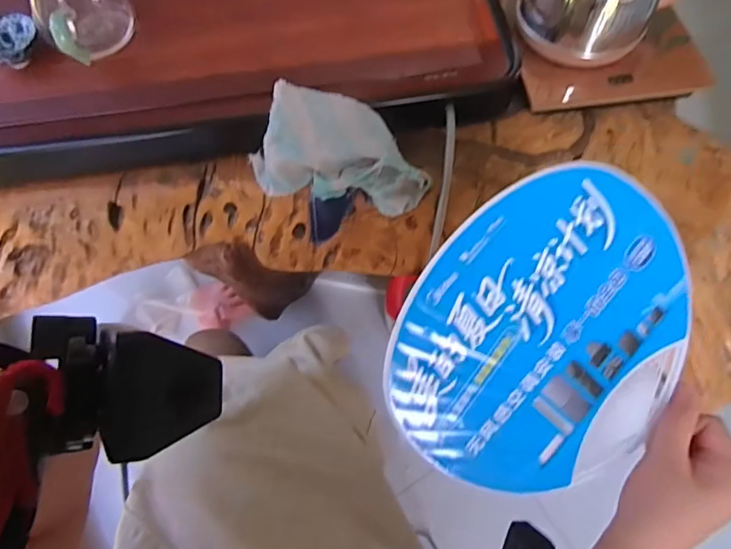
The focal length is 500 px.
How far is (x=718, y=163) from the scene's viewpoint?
0.530m

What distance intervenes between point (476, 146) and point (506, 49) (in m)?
0.105

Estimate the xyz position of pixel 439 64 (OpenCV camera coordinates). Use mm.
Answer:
(78, -220, 529)

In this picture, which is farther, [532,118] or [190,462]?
[532,118]

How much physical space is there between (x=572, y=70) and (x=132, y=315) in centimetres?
93.9

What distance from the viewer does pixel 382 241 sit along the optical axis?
0.567 meters

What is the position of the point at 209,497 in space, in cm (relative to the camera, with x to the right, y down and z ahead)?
(-12.1, 17.3, 39.0)

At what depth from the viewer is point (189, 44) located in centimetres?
56.6

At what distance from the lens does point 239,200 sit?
21.97 inches

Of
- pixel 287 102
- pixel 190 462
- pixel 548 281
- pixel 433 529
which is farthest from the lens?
pixel 433 529

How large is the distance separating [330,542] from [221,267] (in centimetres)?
48.4

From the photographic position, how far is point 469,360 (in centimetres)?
33.5

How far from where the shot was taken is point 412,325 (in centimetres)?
32.8

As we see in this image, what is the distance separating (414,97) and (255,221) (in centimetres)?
22.7

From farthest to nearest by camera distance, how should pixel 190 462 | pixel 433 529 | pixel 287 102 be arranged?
1. pixel 433 529
2. pixel 287 102
3. pixel 190 462

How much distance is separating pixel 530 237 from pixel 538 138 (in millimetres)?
252

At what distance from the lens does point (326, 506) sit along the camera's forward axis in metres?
0.425

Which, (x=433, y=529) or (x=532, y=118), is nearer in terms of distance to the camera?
(x=532, y=118)

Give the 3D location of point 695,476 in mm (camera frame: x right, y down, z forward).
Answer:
(222, 135, 338)

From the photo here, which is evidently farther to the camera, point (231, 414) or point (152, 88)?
point (152, 88)

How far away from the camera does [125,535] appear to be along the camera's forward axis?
1.245 ft

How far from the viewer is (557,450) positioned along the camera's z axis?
347 millimetres

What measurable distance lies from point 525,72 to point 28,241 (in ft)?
1.935
